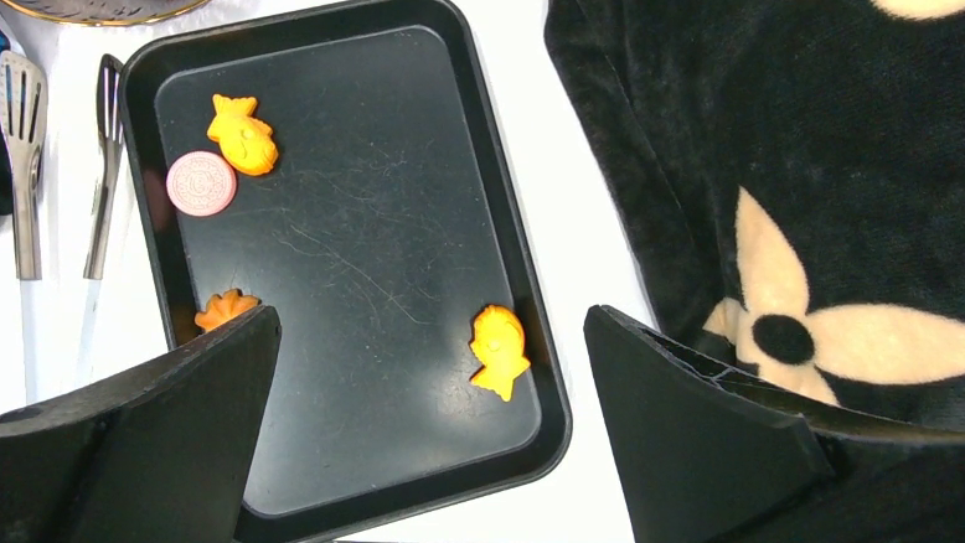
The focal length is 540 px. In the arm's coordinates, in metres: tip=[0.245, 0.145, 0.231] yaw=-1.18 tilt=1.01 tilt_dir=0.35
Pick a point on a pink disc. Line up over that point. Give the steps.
Pink disc: at (200, 184)
Where the gripper would land: (413, 319)
Error right in the image ≈ -0.145 m
Error up in the image ≈ 0.091 m
Image right, in the arm's axes = (cos(yaw), sin(yaw)) = (cos(-1.18), sin(-1.18)) = (0.381, -0.925)
Image up, in the arm's axes = (-sin(yaw), cos(yaw)) = (0.925, 0.381)
Move = error right · image right + error up · image up = -0.145 · (0.381, -0.925) + 0.091 · (0.925, 0.381) = (0.029, 0.169) m
New position = tip + move = (0.245, 0.145) + (0.029, 0.169) = (0.274, 0.314) m
Length of the move = √(0.029² + 0.169²) = 0.171 m
Lined up already (within 0.02 m)? 0.171 ≥ 0.02, so no
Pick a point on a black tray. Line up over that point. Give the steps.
Black tray: at (367, 237)
Where the gripper would land: (413, 319)
Error right in the image ≈ -0.032 m
Error up in the image ≈ 0.056 m
Image right, in the arm's axes = (cos(yaw), sin(yaw)) = (cos(-1.18), sin(-1.18)) = (0.381, -0.925)
Image up, in the arm's axes = (-sin(yaw), cos(yaw)) = (0.925, 0.381)
Move = error right · image right + error up · image up = -0.032 · (0.381, -0.925) + 0.056 · (0.925, 0.381) = (0.040, 0.051) m
New position = tip + move = (0.245, 0.145) + (0.040, 0.051) = (0.285, 0.196) m
Length of the move = √(0.040² + 0.051²) = 0.065 m
Lined up already (within 0.02 m)? 0.065 ≥ 0.02, so no
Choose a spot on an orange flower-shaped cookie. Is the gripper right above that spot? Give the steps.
Orange flower-shaped cookie: at (221, 305)
Where the gripper would land: (413, 319)
Error right in the image ≈ -0.127 m
Error up in the image ≈ 0.009 m
Image right, in the arm's axes = (cos(yaw), sin(yaw)) = (cos(-1.18), sin(-1.18)) = (0.381, -0.925)
Image up, in the arm's axes = (-sin(yaw), cos(yaw)) = (0.925, 0.381)
Move = error right · image right + error up · image up = -0.127 · (0.381, -0.925) + 0.009 · (0.925, 0.381) = (-0.040, 0.121) m
New position = tip + move = (0.245, 0.145) + (-0.040, 0.121) = (0.205, 0.266) m
Length of the move = √((-0.040)² + 0.121²) = 0.127 m
Lined up (within 0.02 m)? 0.127 ≥ 0.02, so no
